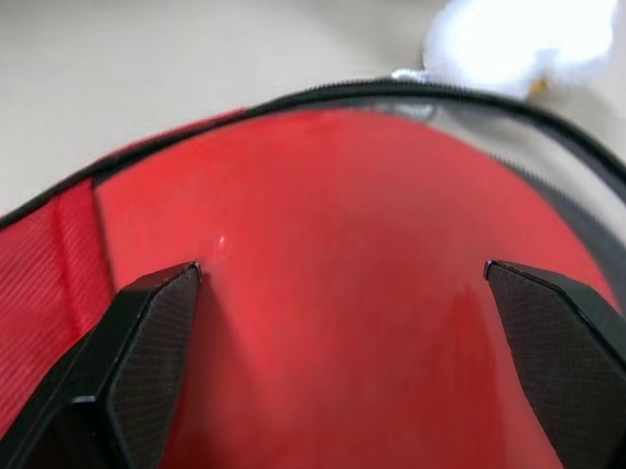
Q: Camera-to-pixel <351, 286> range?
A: approx. 4.1 inches
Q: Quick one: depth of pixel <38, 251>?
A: approx. 4.0 inches
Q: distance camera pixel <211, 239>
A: approx. 4.1 inches
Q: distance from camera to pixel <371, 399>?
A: approx. 3.6 inches
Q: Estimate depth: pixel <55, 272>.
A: approx. 4.0 inches
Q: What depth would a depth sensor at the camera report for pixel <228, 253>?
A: approx. 4.1 inches
